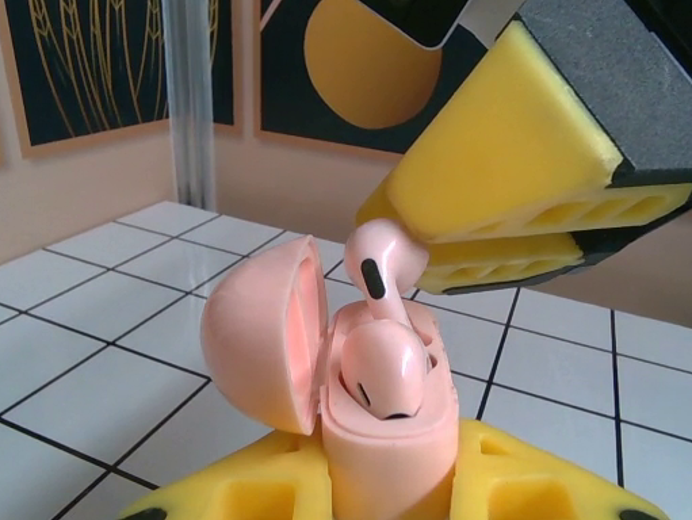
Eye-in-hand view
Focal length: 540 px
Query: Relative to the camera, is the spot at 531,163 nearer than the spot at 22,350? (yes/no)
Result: Yes
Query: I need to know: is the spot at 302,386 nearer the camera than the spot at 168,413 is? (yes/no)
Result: Yes
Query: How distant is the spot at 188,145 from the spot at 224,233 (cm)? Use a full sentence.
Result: The 3D distance between the spot at 224,233 and the spot at 188,145 comes to 17.1 cm.
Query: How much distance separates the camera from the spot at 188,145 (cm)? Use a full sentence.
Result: From the viewpoint of this photo, the spot at 188,145 is 76.8 cm away.
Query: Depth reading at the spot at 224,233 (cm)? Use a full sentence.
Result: By my estimate, the spot at 224,233 is 67.9 cm from the camera.
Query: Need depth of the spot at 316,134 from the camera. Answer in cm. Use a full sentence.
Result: The picture puts the spot at 316,134 at a depth of 70.9 cm.
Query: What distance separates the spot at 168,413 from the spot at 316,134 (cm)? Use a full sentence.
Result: The distance of the spot at 168,413 from the spot at 316,134 is about 43.3 cm.
